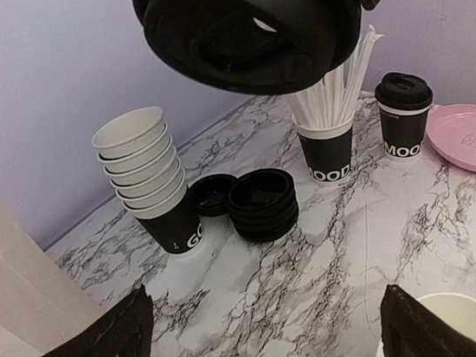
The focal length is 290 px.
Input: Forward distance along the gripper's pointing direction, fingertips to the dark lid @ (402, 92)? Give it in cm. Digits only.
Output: 31.4
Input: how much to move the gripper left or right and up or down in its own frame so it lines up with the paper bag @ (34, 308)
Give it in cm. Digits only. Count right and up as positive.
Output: -13.7, -4.6
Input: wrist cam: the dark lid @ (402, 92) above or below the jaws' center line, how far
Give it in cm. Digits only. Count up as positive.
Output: 1.2
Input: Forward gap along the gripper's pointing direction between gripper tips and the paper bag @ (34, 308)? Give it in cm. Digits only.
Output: 0.8
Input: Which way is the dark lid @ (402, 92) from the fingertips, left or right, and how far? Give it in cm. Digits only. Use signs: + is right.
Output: 19.4
